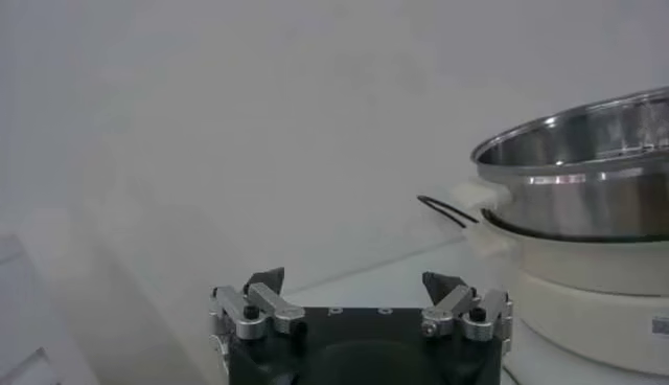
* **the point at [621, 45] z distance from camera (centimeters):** 63.2
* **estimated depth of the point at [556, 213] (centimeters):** 31.8
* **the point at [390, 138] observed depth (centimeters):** 65.7
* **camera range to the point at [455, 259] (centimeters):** 67.6
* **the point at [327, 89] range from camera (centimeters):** 63.2
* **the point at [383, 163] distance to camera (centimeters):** 66.7
